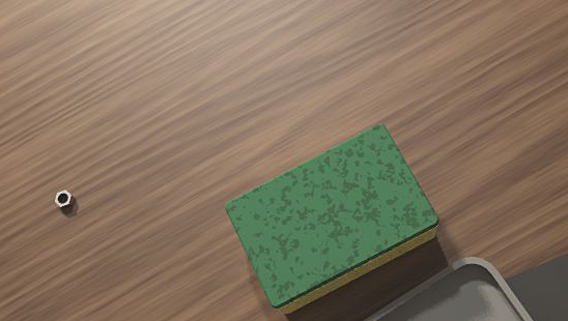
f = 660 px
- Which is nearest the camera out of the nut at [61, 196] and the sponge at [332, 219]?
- The sponge, I think.
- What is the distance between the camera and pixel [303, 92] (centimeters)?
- Close to 41.5 centimeters.
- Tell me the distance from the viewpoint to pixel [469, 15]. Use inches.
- Close to 16.2 inches.
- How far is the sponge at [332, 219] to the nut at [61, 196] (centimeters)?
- I get 17.9 centimeters.
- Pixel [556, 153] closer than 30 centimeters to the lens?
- no
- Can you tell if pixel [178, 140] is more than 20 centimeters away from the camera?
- yes
